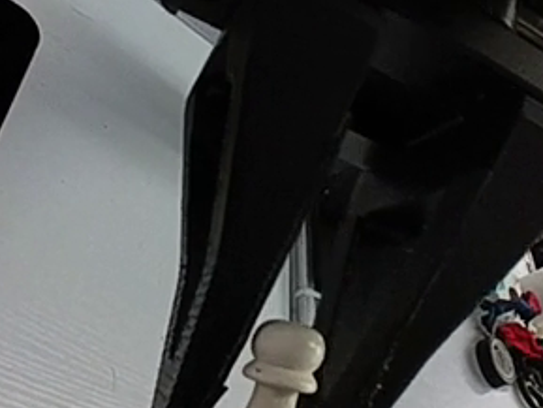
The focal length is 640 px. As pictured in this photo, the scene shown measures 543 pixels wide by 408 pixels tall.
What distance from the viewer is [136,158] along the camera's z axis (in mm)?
471

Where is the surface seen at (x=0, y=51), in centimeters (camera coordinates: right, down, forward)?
(-17.2, -9.4, 37.3)

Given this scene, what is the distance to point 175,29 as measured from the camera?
600 millimetres

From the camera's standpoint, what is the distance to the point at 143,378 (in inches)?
14.98

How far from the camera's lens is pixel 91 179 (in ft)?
1.404

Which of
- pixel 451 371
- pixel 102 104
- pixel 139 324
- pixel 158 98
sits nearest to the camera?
pixel 139 324

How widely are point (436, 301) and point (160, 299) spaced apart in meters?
0.340

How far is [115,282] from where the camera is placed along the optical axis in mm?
401

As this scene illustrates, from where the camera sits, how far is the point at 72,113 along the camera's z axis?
442mm

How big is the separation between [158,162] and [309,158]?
0.407m

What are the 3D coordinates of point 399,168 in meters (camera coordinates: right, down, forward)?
(0.025, -0.007, 0.122)

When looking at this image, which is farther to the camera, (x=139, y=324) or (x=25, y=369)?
(x=139, y=324)

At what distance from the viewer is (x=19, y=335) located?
331 millimetres

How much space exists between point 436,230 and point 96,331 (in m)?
0.308

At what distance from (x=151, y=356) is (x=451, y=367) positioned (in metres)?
0.382

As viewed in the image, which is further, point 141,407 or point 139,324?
point 139,324

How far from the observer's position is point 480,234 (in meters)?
0.101

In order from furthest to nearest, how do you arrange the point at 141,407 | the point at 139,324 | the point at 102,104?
1. the point at 102,104
2. the point at 139,324
3. the point at 141,407

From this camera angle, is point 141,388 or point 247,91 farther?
point 141,388

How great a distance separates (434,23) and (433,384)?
570mm

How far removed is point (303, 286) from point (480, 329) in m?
0.331

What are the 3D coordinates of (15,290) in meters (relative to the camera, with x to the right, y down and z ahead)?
(-0.144, 0.052, 0.343)

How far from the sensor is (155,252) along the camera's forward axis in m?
0.440
